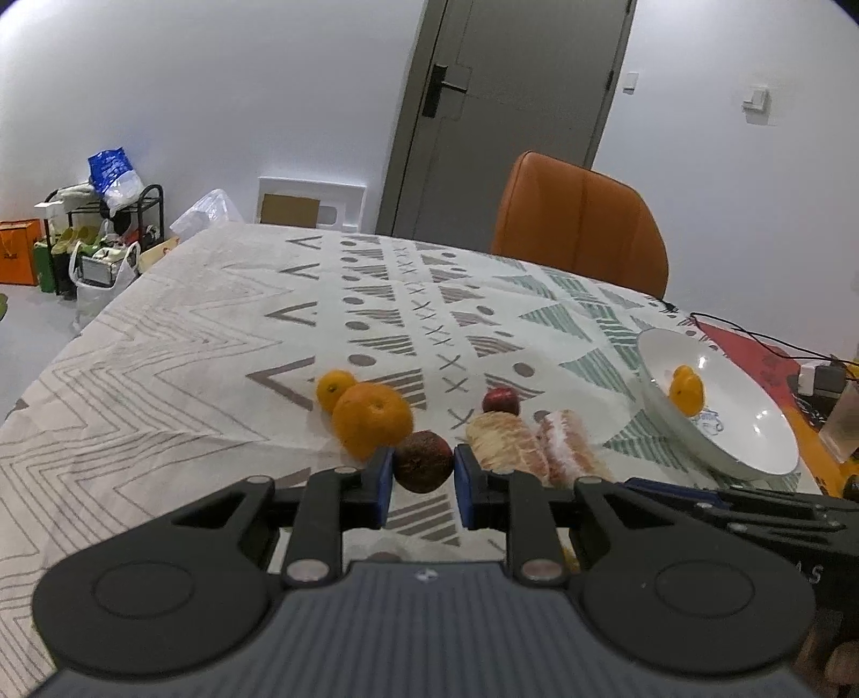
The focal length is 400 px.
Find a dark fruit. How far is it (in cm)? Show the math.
Location: (423, 460)
Endpoints: (400, 485), (445, 440)
Size in the image = √((445 − 400)² + (485 − 440)²) = 64 px
True size ≈ 2.3 cm
Depth = focal length × true size ÷ size in the image = 400 × 2.3 ÷ 64 = 14.4 cm
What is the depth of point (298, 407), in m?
0.222
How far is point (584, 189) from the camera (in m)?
0.772
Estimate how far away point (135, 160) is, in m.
1.255
